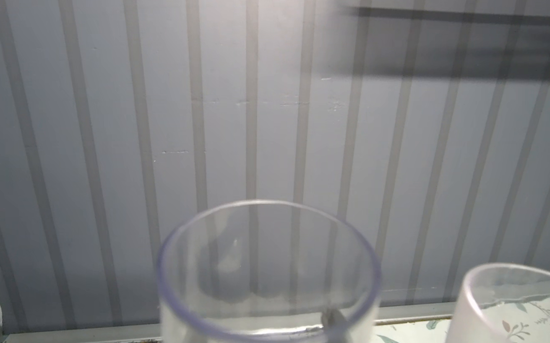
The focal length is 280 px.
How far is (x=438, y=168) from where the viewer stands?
35.4 cm

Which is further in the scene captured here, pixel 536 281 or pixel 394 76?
pixel 394 76

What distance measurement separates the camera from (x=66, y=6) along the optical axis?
0.244 meters

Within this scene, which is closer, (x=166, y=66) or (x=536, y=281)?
(x=536, y=281)

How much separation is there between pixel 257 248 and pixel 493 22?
0.364 m

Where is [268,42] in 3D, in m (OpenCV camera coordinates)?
(-0.007, -0.122, 0.280)

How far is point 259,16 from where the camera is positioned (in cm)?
27.1

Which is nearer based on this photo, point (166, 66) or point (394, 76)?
point (166, 66)

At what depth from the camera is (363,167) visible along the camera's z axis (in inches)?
13.34

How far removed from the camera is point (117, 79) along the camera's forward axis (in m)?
0.270

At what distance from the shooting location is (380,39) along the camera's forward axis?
0.970 feet

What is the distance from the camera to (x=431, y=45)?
0.305 metres

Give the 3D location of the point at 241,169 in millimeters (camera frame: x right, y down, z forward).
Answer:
(-39, -2, 318)

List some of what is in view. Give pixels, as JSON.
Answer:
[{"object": "held glass", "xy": [269, 274]}]

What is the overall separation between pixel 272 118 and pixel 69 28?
0.682ft

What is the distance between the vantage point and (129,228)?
0.320 m

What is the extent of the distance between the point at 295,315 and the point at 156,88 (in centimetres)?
25.5

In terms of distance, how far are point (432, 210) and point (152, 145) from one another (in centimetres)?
34.9
